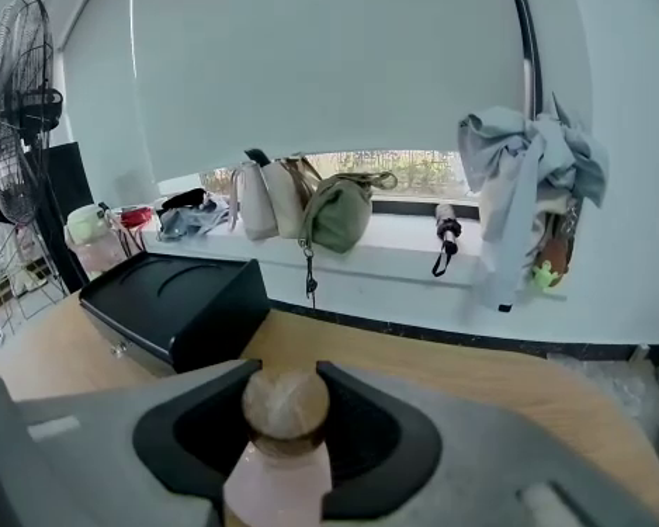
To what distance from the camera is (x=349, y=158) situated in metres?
0.817

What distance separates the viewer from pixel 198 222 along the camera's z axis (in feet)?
2.452

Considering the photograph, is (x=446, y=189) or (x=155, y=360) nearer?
(x=155, y=360)

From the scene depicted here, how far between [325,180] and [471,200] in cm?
57.6

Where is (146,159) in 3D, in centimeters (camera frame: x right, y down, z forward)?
(-103.1, -61.3, 87.5)

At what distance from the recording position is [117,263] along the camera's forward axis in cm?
25.0

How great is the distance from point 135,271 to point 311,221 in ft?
1.300

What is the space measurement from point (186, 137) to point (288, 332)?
1.055m

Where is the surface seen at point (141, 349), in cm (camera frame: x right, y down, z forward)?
(-16.3, 7.8, 13.6)

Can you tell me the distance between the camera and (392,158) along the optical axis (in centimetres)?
77.9

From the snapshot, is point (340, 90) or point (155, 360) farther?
point (340, 90)

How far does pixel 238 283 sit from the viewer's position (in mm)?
203

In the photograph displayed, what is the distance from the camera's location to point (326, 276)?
682mm

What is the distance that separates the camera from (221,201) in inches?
33.14

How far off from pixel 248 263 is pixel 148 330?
12.2 centimetres

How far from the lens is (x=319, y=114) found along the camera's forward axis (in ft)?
2.110

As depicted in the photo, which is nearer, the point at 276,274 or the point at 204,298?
the point at 204,298

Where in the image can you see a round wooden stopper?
(285,406)
